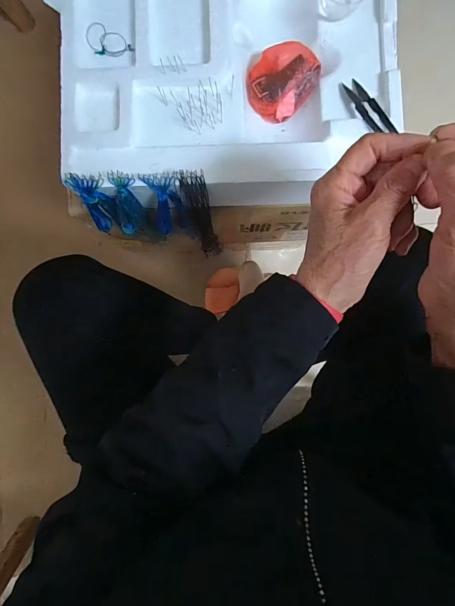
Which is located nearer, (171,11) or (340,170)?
(340,170)

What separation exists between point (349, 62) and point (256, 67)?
112 mm

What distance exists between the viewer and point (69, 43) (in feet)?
1.29

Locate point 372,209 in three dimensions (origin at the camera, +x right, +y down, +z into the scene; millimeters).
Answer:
(92, -60, 208)

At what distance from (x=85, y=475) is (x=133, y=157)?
13.07 inches

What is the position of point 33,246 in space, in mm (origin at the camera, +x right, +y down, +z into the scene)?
(-635, -187, 1103)

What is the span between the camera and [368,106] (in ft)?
1.24

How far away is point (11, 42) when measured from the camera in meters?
1.00

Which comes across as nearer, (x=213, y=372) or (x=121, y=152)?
(x=213, y=372)

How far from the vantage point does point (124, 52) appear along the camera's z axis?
40.2 centimetres

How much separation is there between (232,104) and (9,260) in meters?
0.88

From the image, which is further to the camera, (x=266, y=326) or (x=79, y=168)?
(x=79, y=168)

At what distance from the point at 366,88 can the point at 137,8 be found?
0.29m

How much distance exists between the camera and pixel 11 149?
1.09m

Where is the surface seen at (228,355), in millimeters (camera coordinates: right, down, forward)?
(1, 37, 243)

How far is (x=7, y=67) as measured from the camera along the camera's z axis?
3.355 ft

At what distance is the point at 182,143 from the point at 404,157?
268mm

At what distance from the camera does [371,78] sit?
0.39 meters

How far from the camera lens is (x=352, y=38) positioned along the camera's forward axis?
38.6 cm

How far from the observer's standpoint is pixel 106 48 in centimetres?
40.0

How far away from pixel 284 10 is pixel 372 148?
33.2 centimetres
